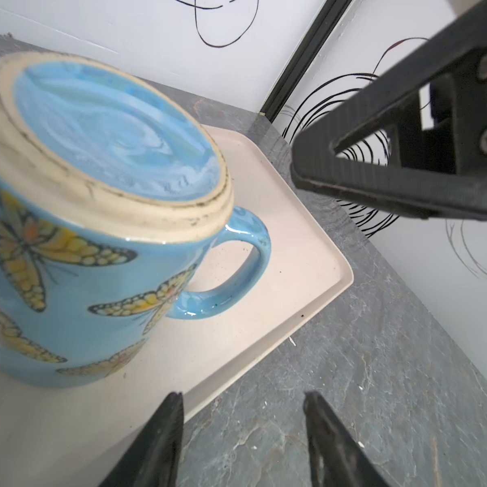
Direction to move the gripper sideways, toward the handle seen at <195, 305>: left.
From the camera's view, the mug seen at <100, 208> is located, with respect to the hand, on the left.
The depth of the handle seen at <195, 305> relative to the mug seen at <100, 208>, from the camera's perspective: farther.
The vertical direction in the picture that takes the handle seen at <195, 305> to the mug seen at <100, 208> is up.
